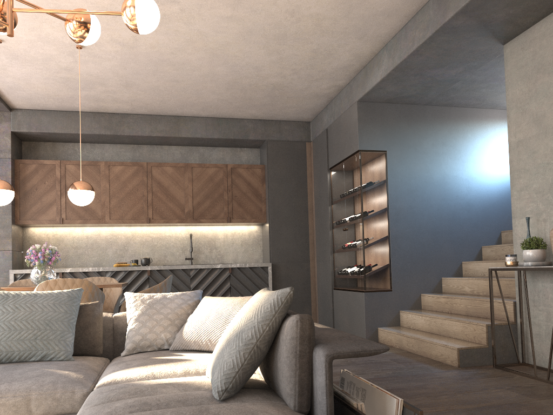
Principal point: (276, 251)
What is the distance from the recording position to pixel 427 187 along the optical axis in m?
5.64

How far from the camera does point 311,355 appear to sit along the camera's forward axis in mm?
1721

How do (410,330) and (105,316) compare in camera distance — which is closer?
(105,316)

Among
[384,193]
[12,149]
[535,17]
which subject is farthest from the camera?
[12,149]

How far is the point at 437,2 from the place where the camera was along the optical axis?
3.86 meters

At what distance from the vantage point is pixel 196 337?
110 inches

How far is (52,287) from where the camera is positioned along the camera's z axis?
144 inches

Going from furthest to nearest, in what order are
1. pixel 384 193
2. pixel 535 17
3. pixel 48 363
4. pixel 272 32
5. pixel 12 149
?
pixel 12 149 → pixel 384 193 → pixel 272 32 → pixel 535 17 → pixel 48 363

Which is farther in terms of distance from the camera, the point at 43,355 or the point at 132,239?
the point at 132,239

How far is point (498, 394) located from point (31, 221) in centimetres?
585

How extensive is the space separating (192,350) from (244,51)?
3.26m

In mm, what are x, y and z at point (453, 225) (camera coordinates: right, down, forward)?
(2109, -306, 5688)

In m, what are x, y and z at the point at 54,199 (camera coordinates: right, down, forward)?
(-2.98, -0.69, 6.42)

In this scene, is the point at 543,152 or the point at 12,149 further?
the point at 12,149

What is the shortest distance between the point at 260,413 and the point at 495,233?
200 inches

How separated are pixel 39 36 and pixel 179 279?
3.29m

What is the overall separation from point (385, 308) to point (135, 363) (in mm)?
3511

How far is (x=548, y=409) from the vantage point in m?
2.75

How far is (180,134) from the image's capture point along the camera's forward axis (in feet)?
22.0

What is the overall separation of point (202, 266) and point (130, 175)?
1.62 meters

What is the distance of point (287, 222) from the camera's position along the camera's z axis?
697 cm

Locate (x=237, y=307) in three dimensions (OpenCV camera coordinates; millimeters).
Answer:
(-235, 336, 2862)

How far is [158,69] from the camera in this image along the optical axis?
5160 millimetres
